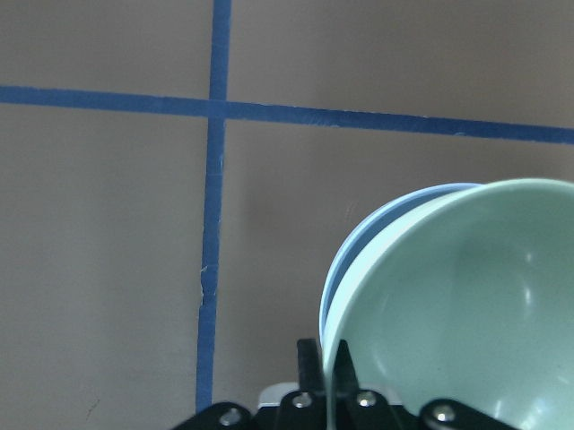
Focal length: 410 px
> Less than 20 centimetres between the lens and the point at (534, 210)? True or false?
true
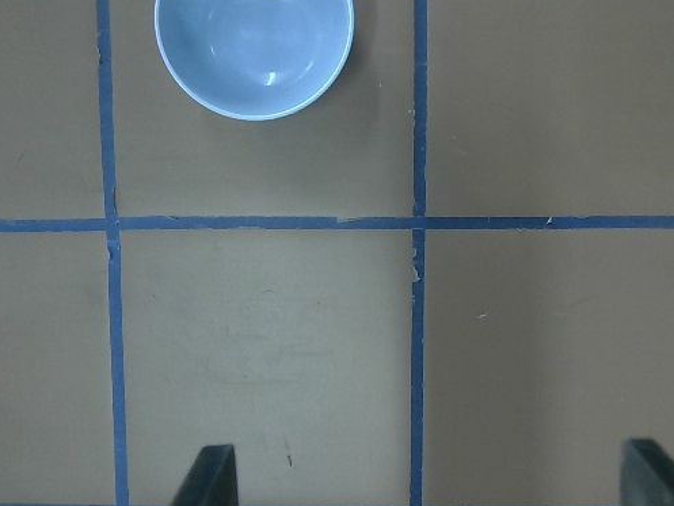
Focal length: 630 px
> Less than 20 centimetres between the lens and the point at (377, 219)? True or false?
false
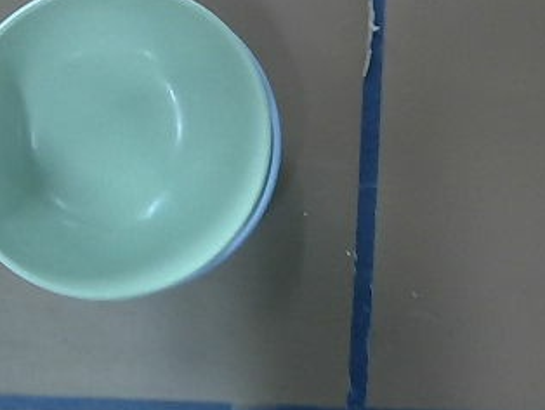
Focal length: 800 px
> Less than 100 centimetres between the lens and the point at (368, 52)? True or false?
true
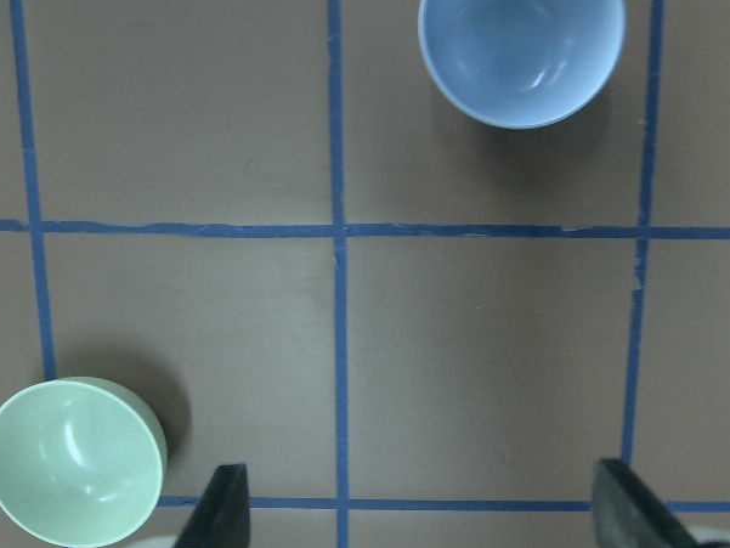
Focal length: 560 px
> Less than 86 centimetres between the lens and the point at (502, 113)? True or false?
true
